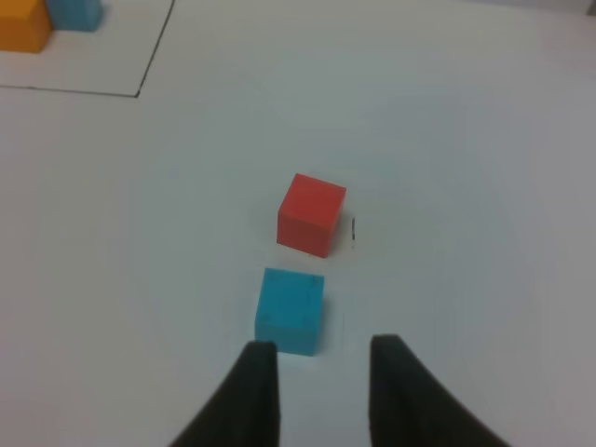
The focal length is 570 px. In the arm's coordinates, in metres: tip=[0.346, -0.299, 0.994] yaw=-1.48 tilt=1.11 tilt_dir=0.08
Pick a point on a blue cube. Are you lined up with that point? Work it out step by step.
Blue cube: at (290, 311)
Spot straight below the gripper: below the image
Error right in the image: about 0.003 m
Error up in the image: about 0.136 m
Image right, in the arm's axes = (cos(yaw), sin(yaw)) = (cos(-1.48), sin(-1.48)) = (0.091, -0.996)
Image up, in the arm's axes = (-sin(yaw), cos(yaw)) = (0.996, 0.091)
Move = error right * image right + error up * image up = 0.003 * (0.091, -0.996) + 0.136 * (0.996, 0.091) = (0.136, 0.009) m
Goal = tip + move = (0.346, -0.299) + (0.136, 0.009) = (0.482, -0.290) m
Distance to move = sqrt(0.136^2 + 0.009^2) = 0.136 m
Lined up (within 0.02 m)? 0.136 >= 0.02, so no
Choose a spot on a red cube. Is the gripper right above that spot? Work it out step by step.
Red cube: at (311, 212)
Spot straight below the gripper: below the image
Error right in the image: about 0.018 m
Error up in the image: about 0.212 m
Image right, in the arm's axes = (cos(yaw), sin(yaw)) = (cos(-1.48), sin(-1.48)) = (0.091, -0.996)
Image up, in the arm's axes = (-sin(yaw), cos(yaw)) = (0.996, 0.091)
Move = error right * image right + error up * image up = 0.018 * (0.091, -0.996) + 0.212 * (0.996, 0.091) = (0.213, 0.001) m
Goal = tip + move = (0.346, -0.299) + (0.213, 0.001) = (0.559, -0.298) m
Distance to move = sqrt(0.213^2 + 0.001^2) = 0.213 m
Lined up (within 0.02 m)? 0.213 >= 0.02, so no
